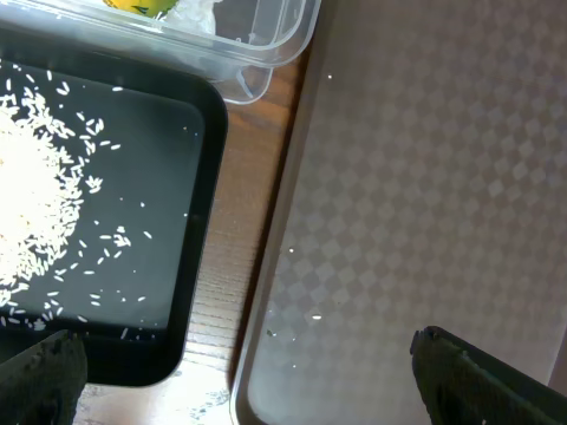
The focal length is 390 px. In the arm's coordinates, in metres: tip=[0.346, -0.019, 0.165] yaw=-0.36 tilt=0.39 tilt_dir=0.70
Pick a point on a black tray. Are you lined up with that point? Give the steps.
Black tray: at (165, 118)
Spot straight below the gripper: (195, 234)
Gap right in the image ~ -0.019 m
Gap up in the image ~ 0.076 m
Image right, in the arm's axes = (cos(yaw), sin(yaw)) = (cos(-0.36), sin(-0.36)) = (0.936, -0.352)
Image up, in the arm's axes = (-sin(yaw), cos(yaw)) = (0.352, 0.936)
Move = gap right * image right + gap up * image up = -0.019 * (0.936, -0.352) + 0.076 * (0.352, 0.936) = (0.009, 0.078) m
New position = tip + move = (0.346, -0.019) + (0.009, 0.078) = (0.355, 0.059) m
Length of the move = sqrt(0.009**2 + 0.078**2) = 0.079 m
Lined up (within 0.02 m)? 0.079 >= 0.02, so no
